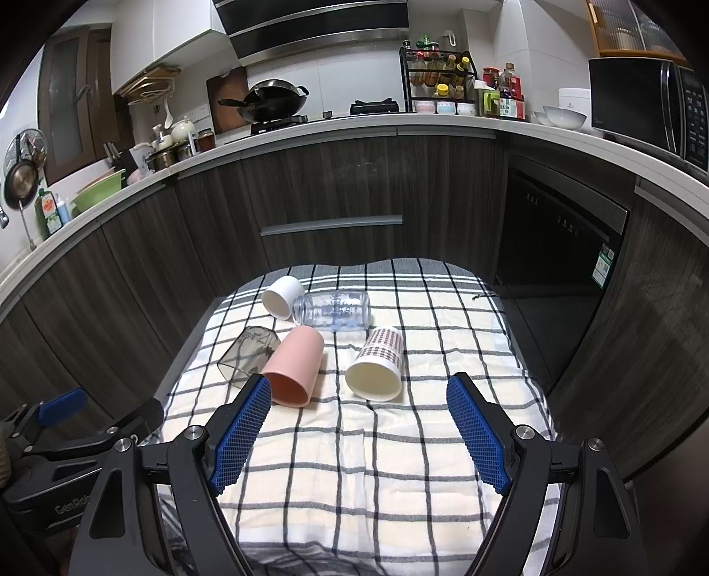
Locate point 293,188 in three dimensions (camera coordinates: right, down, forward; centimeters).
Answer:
(-24.7, -44.3, 95.0)

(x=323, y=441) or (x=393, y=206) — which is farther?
(x=393, y=206)

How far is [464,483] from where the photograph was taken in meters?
0.24

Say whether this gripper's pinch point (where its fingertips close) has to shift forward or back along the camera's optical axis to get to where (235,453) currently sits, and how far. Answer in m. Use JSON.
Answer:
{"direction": "back", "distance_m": 0.051}

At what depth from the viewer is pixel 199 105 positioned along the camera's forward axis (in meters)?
1.10

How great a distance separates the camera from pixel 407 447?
0.952 feet

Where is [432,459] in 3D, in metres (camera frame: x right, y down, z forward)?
(0.086, 0.180, 0.273)

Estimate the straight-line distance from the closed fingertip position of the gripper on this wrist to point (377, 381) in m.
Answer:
0.21

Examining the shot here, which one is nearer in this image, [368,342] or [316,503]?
[316,503]

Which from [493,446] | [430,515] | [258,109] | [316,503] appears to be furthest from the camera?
[258,109]

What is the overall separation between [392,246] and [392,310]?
2.096 feet

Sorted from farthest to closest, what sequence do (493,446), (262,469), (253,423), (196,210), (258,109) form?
1. (196,210)
2. (258,109)
3. (262,469)
4. (253,423)
5. (493,446)

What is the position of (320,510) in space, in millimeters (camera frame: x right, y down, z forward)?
(-42, 225, 235)

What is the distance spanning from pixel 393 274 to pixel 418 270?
2.24 inches

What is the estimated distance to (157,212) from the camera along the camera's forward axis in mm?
854

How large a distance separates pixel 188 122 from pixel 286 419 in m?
1.69

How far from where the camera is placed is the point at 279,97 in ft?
2.83

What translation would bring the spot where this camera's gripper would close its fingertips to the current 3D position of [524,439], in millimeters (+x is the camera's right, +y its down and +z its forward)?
(52, 7, -61)

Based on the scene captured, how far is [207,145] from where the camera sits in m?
1.18

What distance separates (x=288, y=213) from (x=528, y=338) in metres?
1.00

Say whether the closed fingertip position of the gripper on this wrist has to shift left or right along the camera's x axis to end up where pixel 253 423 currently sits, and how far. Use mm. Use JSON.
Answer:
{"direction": "left", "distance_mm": 43}

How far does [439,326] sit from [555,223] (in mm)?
464

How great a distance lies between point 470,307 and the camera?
1.555 ft

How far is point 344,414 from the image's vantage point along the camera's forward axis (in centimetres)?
33.4

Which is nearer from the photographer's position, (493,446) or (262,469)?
(493,446)

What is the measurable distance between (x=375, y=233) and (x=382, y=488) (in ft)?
3.06

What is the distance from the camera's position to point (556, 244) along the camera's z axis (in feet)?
1.86
